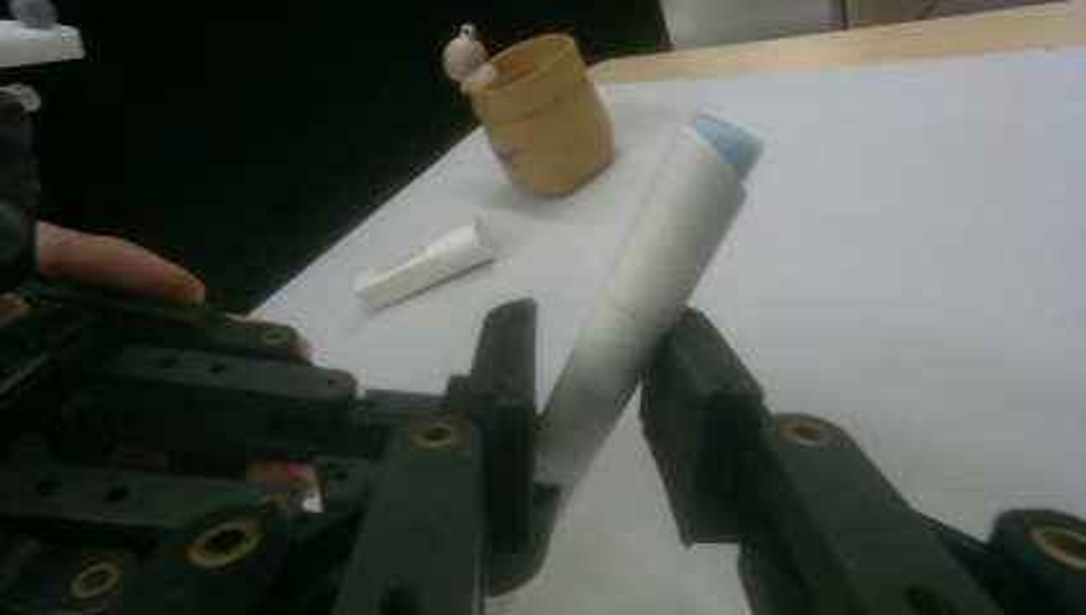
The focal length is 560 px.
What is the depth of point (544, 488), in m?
0.103
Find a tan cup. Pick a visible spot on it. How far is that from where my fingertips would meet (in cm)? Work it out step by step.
Where the fingertips would meet: at (586, 340), depth ≈ 11.2 cm
Tan cup: at (541, 111), depth ≈ 32.0 cm
Ahead = object depth - fingertip depth = 32.0 - 11.2 = 20.8 cm
Right of the fingertips ≈ -0.9 cm
Down from the fingertips ≈ -11.9 cm
Total distance = √(ahead² + right² + down²) = √(20.8² + (-0.9)² + (-11.9)²) = 24.0 cm
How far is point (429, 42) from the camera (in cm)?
63.8
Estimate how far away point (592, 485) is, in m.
0.194
